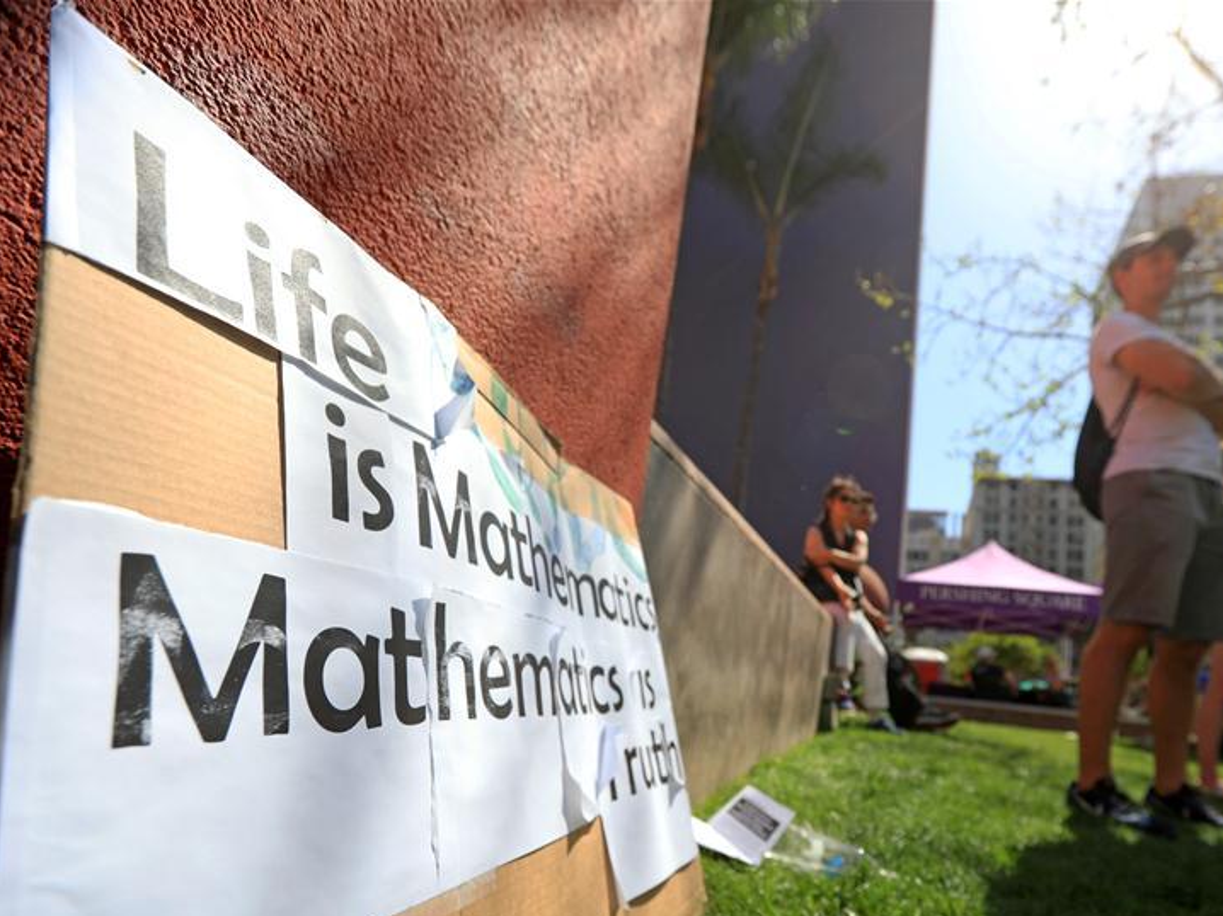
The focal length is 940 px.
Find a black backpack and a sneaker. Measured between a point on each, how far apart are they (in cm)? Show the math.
Black backpack: at (1097, 450), depth ≈ 276.3 cm
Sneaker: at (1116, 807), depth ≈ 259.5 cm
Gap across the image ≈ 99.8 cm
Depth gap = 276.3 - 259.5 = 16.8 cm
Total distance = √(gap across the image² + depth gap²) = √(99.8² + 16.8²) = 101.2 cm
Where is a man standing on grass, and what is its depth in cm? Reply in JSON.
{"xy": [1155, 538], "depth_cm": 247.1}
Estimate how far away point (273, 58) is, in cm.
113.5
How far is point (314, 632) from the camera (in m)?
1.012
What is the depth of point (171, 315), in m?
0.965
